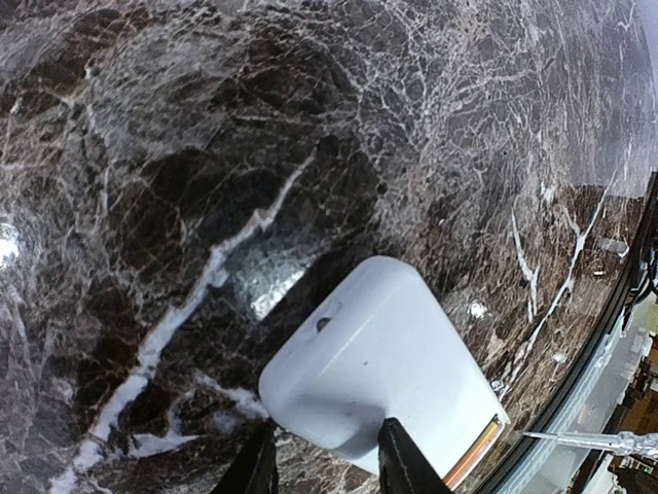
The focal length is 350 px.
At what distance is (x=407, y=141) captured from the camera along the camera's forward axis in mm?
99

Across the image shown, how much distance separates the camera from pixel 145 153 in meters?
0.067

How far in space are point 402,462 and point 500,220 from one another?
0.101m

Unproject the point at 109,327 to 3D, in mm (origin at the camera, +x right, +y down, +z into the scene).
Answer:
(-48, 18, 69)

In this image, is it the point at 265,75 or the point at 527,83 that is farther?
the point at 527,83

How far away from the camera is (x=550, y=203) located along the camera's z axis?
5.98 inches

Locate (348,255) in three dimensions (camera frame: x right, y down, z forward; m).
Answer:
(0.008, 0.002, 0.097)

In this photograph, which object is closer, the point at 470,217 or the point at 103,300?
the point at 103,300

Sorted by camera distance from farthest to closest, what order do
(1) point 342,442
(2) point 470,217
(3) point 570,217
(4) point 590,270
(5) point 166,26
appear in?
(4) point 590,270 → (3) point 570,217 → (2) point 470,217 → (1) point 342,442 → (5) point 166,26

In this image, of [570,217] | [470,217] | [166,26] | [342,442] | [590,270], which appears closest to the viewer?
[166,26]

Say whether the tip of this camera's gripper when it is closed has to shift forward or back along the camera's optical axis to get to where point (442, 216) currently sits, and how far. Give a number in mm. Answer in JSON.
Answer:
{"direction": "forward", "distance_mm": 20}

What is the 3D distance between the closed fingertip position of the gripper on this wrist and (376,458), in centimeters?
2.0

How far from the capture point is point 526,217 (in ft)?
0.463

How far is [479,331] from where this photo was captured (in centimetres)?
13.8

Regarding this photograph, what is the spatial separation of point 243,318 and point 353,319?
0.089 ft

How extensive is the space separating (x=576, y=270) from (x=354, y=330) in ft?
0.630

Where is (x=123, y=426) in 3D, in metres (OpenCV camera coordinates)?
(-0.051, 0.046, 0.074)

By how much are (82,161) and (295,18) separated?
6.0 centimetres

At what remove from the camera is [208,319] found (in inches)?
3.17

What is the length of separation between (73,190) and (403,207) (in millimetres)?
87

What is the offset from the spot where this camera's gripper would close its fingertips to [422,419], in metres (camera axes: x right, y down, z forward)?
(0.030, 0.001, 0.010)

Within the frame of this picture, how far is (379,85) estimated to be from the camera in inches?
3.58

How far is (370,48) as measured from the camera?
8.7 centimetres

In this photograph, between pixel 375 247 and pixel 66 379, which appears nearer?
pixel 66 379

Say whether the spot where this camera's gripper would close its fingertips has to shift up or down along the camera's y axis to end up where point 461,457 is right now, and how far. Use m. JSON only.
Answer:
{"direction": "down", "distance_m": 0.039}

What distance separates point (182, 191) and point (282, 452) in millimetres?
84

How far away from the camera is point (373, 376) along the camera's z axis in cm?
8.6
